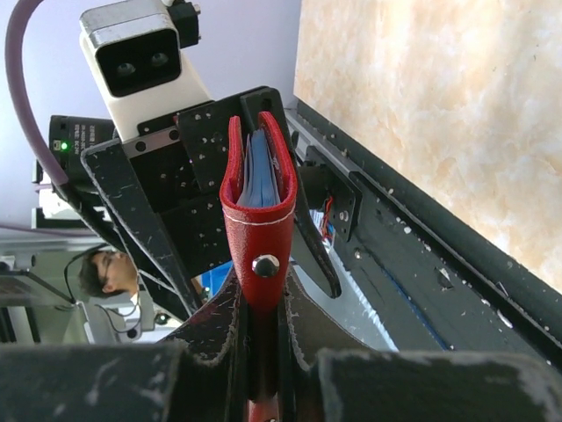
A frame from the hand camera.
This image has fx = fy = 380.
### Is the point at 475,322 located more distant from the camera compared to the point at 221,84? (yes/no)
no

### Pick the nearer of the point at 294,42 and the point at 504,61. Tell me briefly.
The point at 504,61 is nearer the lens.

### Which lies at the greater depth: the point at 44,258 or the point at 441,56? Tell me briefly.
The point at 44,258 is the farther one.

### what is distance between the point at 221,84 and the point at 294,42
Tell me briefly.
6.5 inches or so.

